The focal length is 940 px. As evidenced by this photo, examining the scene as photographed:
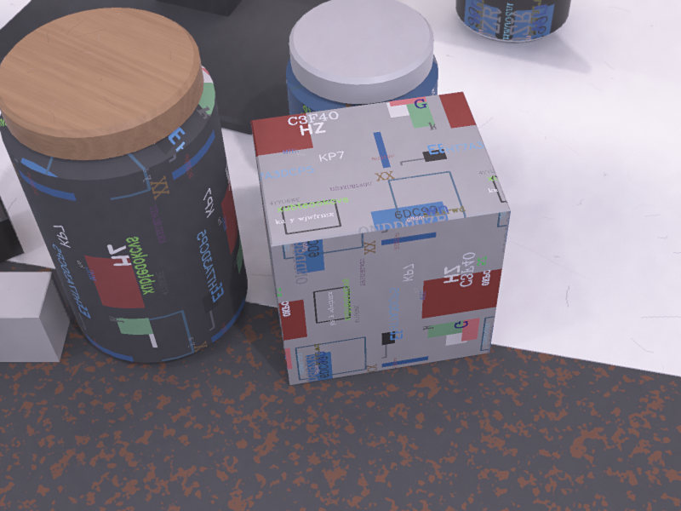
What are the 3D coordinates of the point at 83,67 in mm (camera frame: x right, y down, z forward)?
(-99, -72, 361)

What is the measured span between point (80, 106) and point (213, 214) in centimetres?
7.6

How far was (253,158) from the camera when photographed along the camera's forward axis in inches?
21.15

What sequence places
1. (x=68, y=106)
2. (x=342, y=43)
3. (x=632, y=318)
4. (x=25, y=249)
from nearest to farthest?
1. (x=68, y=106)
2. (x=342, y=43)
3. (x=632, y=318)
4. (x=25, y=249)

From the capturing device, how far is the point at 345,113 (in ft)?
1.34

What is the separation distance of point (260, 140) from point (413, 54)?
81mm

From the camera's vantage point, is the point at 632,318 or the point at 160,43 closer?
the point at 160,43

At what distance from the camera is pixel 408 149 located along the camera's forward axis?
0.39 m

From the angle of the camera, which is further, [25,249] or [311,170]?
[25,249]

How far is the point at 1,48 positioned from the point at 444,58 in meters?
0.28

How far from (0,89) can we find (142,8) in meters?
0.29

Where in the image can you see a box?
[381, 234]

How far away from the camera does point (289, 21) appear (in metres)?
0.61

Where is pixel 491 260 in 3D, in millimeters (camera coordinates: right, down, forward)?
(63, 2, 390)

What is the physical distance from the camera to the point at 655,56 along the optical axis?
0.58m

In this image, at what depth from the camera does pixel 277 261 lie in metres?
0.37

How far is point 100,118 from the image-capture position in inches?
13.41

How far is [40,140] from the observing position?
343 mm
